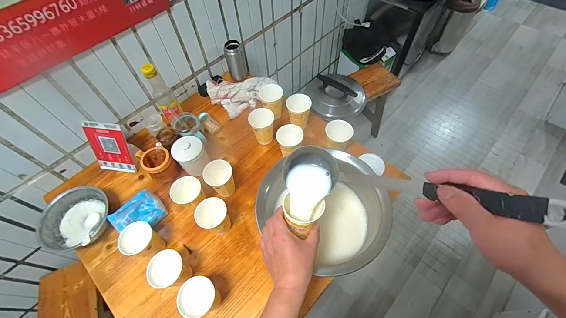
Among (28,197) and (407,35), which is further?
(407,35)

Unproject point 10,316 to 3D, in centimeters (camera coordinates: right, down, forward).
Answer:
(-103.8, 59.9, 99.4)

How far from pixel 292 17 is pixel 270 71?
0.251 meters

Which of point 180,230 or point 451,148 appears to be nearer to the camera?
point 180,230

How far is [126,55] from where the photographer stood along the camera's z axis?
75.5 cm

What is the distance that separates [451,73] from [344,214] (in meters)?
1.826

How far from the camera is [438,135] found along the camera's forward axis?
5.453 feet

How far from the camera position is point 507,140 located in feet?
5.297

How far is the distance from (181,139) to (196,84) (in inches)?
13.02

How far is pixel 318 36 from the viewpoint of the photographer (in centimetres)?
140.0

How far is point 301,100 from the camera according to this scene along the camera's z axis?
821 millimetres

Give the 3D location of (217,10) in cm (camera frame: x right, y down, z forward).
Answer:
(-21.9, -50.1, 87.9)

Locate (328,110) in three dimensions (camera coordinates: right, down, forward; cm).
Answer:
(22.7, -24.0, 130.5)

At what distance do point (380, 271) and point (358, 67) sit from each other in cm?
113.0

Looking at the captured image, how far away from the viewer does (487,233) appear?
25.7 centimetres

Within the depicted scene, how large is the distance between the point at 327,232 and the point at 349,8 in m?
1.315

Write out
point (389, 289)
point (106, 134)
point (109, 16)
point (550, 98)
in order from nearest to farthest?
point (109, 16) < point (106, 134) < point (389, 289) < point (550, 98)

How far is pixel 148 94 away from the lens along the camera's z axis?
0.873 metres

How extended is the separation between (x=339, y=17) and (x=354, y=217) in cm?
118.6

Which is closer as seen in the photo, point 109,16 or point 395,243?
point 109,16

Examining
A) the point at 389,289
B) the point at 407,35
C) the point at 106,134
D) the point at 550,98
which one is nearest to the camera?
the point at 106,134

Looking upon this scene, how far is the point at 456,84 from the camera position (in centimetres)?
187.1

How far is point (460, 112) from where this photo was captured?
1743 millimetres
